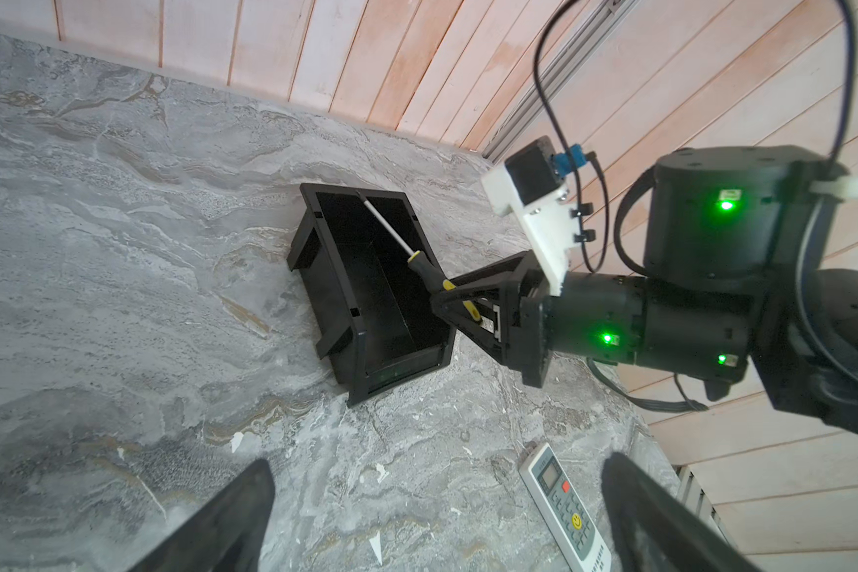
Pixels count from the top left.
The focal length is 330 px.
### sideways offset the screwdriver vs gripper
Measure in mm.
Maybe 4 mm to the left.

### Work out how far left or right the small black plastic rectangular bin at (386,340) is from the claw. Measure in mm.
Should be 57 mm to the left.

### how far forward must the claw go to be level with the screwdriver
Measure in mm.
About 191 mm, forward only.

